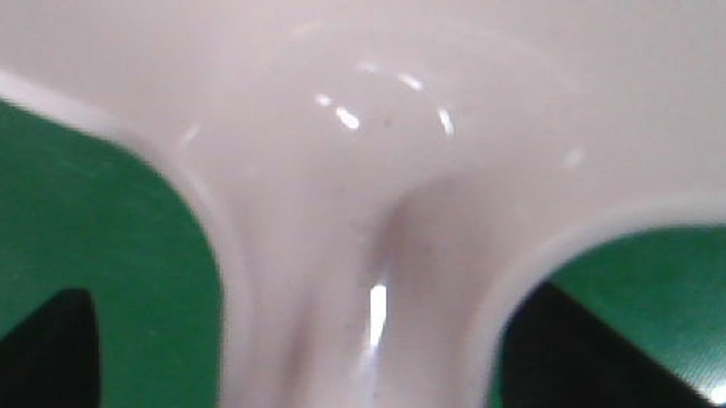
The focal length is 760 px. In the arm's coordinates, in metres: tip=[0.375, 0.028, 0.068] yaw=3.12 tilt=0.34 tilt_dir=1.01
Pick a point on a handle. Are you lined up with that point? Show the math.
Handle: at (349, 396)
Going straight down, the gripper lands at: (303, 334)
Offset right in the image ≈ 0.008 m
Offset up in the image ≈ 0.001 m
Image right, in the arm's axes = (cos(yaw), sin(yaw)) = (cos(3.12), sin(3.12)) = (-1.000, 0.022)
Image up, in the arm's axes = (-sin(yaw), cos(yaw)) = (-0.022, -1.000)
Move = offset right × image right + offset up × image up = 0.008 × (-1.000, 0.022) + 0.001 × (-0.022, -1.000) = (-0.008, -0.001) m
Target = tip + move = (0.375, 0.028) + (-0.008, -0.001) = (0.367, 0.027) m
Distance to move = √((-0.008)² + (-0.001)²) = 0.008 m
Lined up (within 0.02 m)? 0.008 < 0.02, so yes
